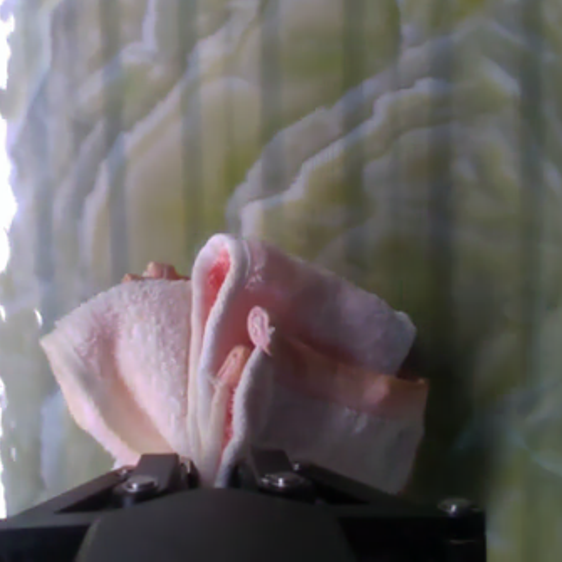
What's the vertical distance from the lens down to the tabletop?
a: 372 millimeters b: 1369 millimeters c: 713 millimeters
a
